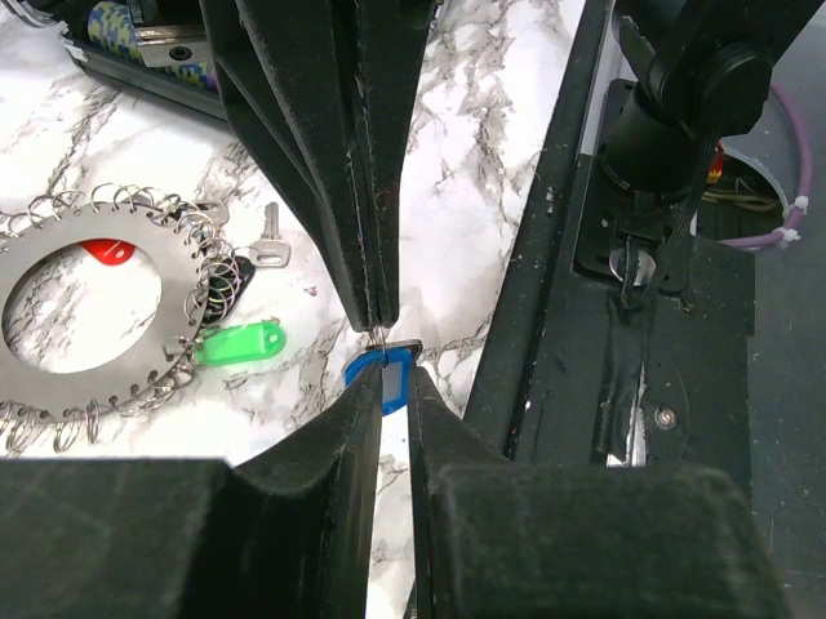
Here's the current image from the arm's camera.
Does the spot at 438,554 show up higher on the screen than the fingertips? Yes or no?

No.

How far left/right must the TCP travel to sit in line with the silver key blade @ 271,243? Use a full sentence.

Laterally, the silver key blade @ 271,243 lies away from the gripper tips by 8.5 centimeters to the left.

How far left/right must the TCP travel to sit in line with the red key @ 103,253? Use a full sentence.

Laterally, the red key @ 103,253 lies away from the gripper tips by 18.6 centimeters to the left.

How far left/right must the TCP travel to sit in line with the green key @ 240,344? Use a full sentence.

Laterally, the green key @ 240,344 lies away from the gripper tips by 9.1 centimeters to the left.

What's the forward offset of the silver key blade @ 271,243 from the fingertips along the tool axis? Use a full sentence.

Along the gripper's pointing direction, the silver key blade @ 271,243 lies ahead of the fingertips by 15.9 centimeters.

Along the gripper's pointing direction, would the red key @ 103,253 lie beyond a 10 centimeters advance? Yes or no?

yes

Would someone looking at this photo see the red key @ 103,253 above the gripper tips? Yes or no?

Yes.

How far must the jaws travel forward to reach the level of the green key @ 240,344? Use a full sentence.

Looking down the gripper's axis, the fingertips are behind the green key @ 240,344 by 8.6 centimeters.

